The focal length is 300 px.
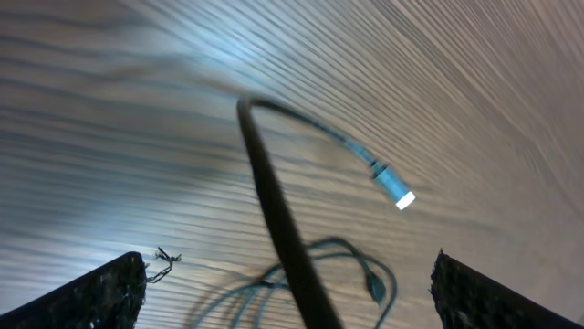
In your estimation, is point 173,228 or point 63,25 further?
point 173,228

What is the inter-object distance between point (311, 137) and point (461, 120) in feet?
0.50

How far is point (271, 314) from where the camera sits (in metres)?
0.25

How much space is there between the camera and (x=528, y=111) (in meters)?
0.31

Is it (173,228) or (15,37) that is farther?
(173,228)

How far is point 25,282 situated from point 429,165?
29.9 centimetres

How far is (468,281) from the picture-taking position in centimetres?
7.7

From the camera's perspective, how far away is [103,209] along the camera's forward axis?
16.5cm

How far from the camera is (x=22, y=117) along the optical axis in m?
0.14

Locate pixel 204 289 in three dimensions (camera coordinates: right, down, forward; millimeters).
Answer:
(-64, 89, 213)

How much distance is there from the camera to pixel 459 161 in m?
0.29

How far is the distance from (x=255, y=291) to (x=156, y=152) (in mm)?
136

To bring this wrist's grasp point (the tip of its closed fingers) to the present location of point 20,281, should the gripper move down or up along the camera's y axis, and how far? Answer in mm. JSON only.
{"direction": "down", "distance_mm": 29}

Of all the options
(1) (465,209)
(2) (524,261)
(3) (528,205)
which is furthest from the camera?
(2) (524,261)

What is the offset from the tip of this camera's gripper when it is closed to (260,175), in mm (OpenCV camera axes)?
(-21, -26, 104)

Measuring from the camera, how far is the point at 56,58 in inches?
5.25

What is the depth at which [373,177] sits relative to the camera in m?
0.24

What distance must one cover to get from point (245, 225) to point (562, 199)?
0.47 meters

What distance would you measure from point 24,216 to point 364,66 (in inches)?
8.48

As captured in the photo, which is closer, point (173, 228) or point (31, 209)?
point (31, 209)

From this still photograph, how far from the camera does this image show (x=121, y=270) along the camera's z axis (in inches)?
3.23

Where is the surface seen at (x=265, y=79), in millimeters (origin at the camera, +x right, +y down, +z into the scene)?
(-16, -51, 178)

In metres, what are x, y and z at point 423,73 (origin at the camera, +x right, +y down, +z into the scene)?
(0.101, -0.071, 0.228)

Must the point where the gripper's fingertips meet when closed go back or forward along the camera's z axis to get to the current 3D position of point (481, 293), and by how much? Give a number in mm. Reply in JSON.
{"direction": "back", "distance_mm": 23}

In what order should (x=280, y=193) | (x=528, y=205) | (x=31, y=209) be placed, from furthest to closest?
(x=528, y=205) → (x=280, y=193) → (x=31, y=209)

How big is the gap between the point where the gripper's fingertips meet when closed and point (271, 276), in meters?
0.15

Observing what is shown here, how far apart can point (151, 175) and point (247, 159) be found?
5.7 centimetres
